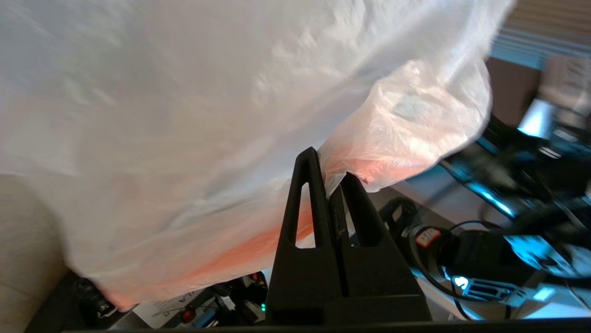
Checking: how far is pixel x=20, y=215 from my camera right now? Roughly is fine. Approximately 487 mm.
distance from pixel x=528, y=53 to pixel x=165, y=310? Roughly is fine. Approximately 713 mm.
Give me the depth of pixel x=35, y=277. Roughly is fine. Approximately 544 mm.
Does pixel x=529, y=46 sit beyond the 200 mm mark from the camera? Yes.
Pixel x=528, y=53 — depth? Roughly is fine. Approximately 484 mm.
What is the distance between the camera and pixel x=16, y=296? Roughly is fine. Approximately 526 mm.
